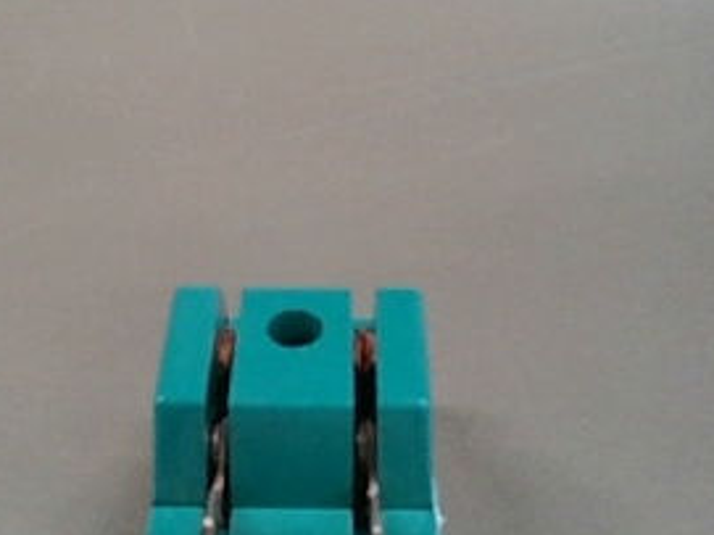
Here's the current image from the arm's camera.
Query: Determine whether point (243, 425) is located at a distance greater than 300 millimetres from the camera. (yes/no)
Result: No
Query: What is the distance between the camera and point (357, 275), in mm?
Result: Around 244 millimetres
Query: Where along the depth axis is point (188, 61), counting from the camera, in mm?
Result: Around 329 millimetres
